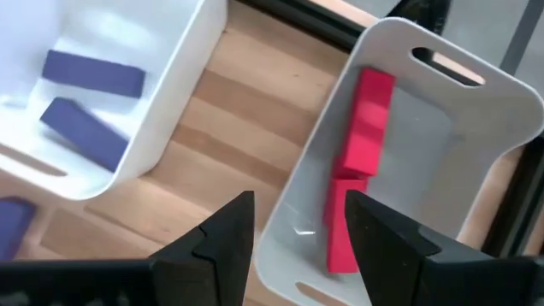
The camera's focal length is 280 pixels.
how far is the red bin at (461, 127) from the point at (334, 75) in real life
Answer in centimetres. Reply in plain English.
Between the point at (334, 75) and the red bin at (461, 127), the distance is 12.5 centimetres.
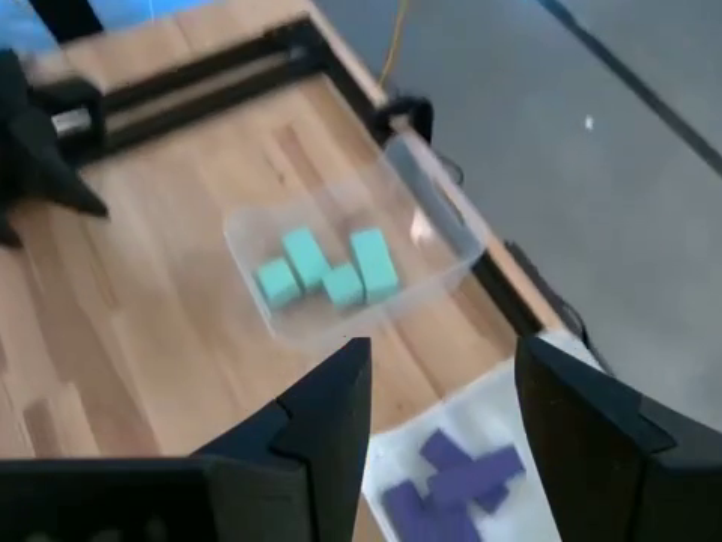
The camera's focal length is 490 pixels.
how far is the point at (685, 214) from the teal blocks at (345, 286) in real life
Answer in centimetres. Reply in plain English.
Between the teal blocks at (345, 286) and the point at (685, 214), the distance is 148.5 centimetres.
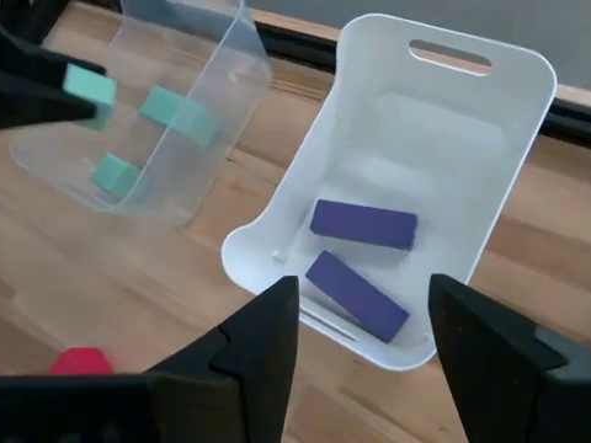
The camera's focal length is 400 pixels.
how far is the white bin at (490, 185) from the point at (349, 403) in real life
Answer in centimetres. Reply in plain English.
Between the point at (349, 403) and the white bin at (490, 185), the distance is 18.5 centimetres.
